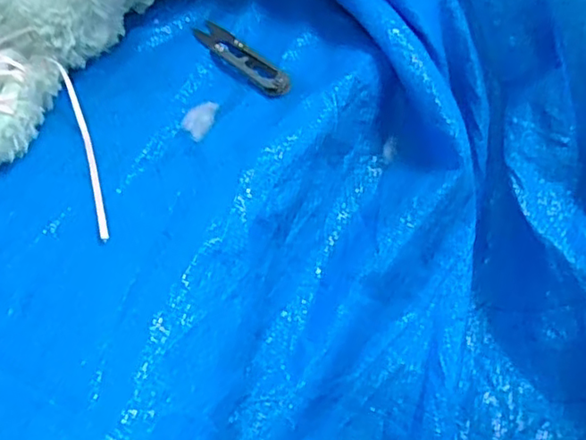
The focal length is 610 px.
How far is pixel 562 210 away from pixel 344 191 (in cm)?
16.8

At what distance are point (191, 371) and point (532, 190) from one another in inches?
11.66

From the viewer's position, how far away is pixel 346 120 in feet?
1.244

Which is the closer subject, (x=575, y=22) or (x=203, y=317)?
(x=203, y=317)

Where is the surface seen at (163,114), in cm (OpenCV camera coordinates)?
(-7.9, -6.4, 37.1)

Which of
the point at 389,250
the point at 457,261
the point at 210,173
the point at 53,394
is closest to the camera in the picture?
the point at 53,394

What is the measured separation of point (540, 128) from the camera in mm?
456

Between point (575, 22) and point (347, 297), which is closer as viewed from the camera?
point (347, 297)

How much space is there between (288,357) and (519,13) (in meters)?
0.306

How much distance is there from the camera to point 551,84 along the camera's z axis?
17.86 inches

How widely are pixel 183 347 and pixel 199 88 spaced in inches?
7.35

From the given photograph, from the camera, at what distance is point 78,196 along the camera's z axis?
32.8cm

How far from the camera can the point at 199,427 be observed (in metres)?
0.267

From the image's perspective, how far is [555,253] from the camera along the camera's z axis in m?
0.414

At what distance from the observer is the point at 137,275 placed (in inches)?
11.35

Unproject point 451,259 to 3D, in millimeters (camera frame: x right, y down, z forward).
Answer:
(104, 26, 401)

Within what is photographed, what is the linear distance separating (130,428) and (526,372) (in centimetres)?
30.4

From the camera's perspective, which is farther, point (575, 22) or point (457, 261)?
point (575, 22)

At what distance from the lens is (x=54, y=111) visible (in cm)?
37.7

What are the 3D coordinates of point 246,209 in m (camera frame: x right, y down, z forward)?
(-0.024, -0.005, 0.311)

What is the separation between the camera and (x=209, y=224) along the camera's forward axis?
304 mm

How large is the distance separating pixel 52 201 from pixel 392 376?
8.94 inches

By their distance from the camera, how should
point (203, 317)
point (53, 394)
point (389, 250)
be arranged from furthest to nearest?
1. point (389, 250)
2. point (203, 317)
3. point (53, 394)
